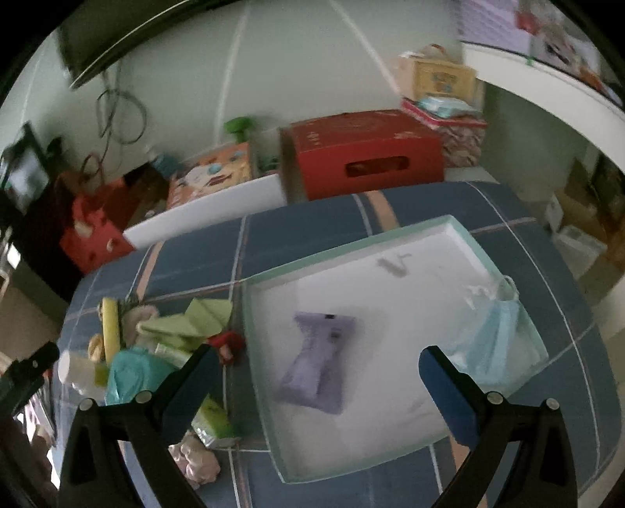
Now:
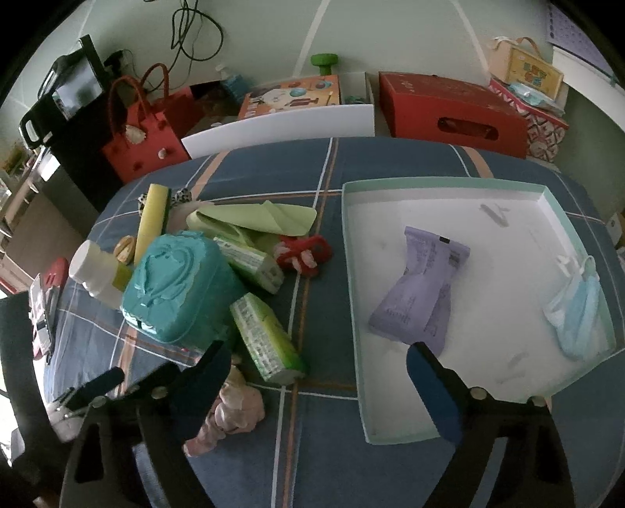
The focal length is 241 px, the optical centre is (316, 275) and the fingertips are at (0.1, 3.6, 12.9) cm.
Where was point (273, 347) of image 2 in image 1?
[206, 425]
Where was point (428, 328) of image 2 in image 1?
[319, 397]
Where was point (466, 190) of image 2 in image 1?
[362, 251]
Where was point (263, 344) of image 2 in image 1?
[201, 423]
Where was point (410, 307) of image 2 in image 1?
[300, 383]
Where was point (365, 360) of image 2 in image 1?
[277, 424]
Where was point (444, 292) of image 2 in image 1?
[328, 366]
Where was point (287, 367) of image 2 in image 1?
[219, 437]
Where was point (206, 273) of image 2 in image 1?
[154, 381]
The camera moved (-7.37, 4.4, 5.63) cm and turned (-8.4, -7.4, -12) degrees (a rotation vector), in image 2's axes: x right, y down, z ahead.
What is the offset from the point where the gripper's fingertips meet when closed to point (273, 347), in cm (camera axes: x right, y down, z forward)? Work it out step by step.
Same point in image 1: (206, 425)
Lens distortion: too large to triangulate
Depth by eye ≈ 14.7 cm
Right of the camera ≈ -2.8 cm
Down from the camera ≈ 4.6 cm
Offset = (right, down, depth) - fingertips = (-2.8, 4.6, 14.7) - (0.1, 3.6, 12.9) = (-2.9, 1.0, 1.8) cm
Would closing now pinch that exact spot? maybe
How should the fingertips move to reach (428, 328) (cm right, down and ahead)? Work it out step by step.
Same point in image 1: (319, 397)
Lens distortion: too large to triangulate
Depth by eye ≈ 16.1 cm
Right of the camera ≈ 8.3 cm
Down from the camera ≈ 3.9 cm
Offset = (right, down, depth) - fingertips = (8.3, 3.9, 16.1) - (0.1, 3.6, 12.9) = (8.2, 0.3, 3.2) cm
Would closing now pinch that exact spot? no
